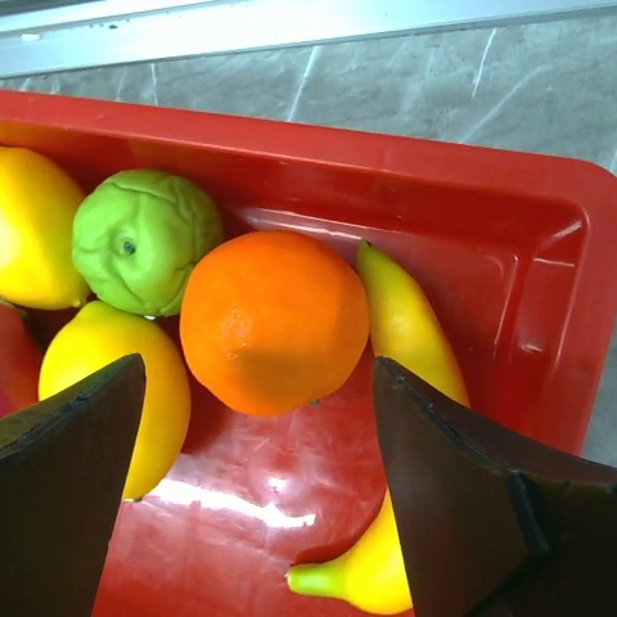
Prompt: In the wrist camera image, does the yellow lemon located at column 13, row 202 need to be moved right or left to be at the orange located at column 273, row 311?
Response: right

Prompt: In which direction, left or right, would the knobbly green fruit located at column 148, row 224 need to slide to be horizontally centred in this wrist-camera image?
Response: right

Prompt: Relative to the banana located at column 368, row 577, is the gripper on the left side? Return a boolean.
Response: true

Prompt: Would a 0.04 meters forward shift leave the gripper's fingertips beyond the knobbly green fruit located at column 148, row 224? Return a boolean.
Response: false

Prompt: Considering only the image's vertical axis, to reach the orange located at column 273, row 311, which way does the banana need to move?
Response: up

Prompt: To place the yellow lemon at the orange located at column 273, row 311, would a person move it down or up in the picture?
Response: down

